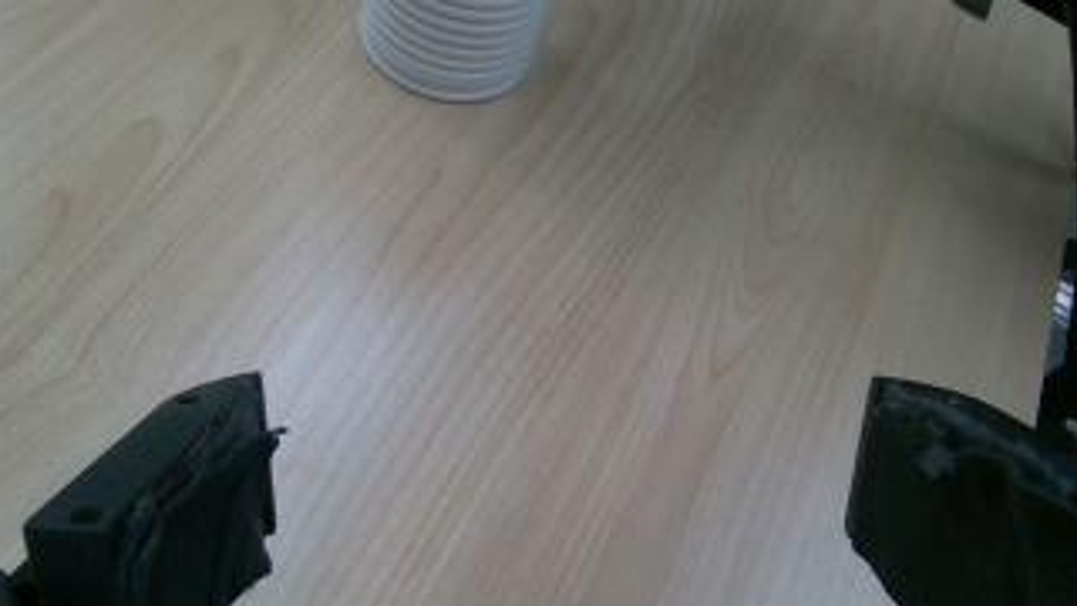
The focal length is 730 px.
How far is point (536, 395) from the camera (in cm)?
24.8
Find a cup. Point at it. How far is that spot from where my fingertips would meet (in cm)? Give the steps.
Where the fingertips would meet: pixel (553, 417), depth ~ 11.2 cm
Cup: pixel (449, 45), depth ~ 27.4 cm
Ahead = object depth - fingertip depth = 27.4 - 11.2 = 16.2 cm
Right of the fingertips ~ -2.4 cm
Down from the fingertips ~ -13.7 cm
Distance = sqrt(ahead**2 + right**2 + down**2) = sqrt(16.2**2 + (-2.4)**2 + (-13.7)**2) = 21.4 cm
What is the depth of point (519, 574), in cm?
22.1
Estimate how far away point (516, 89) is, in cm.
30.7
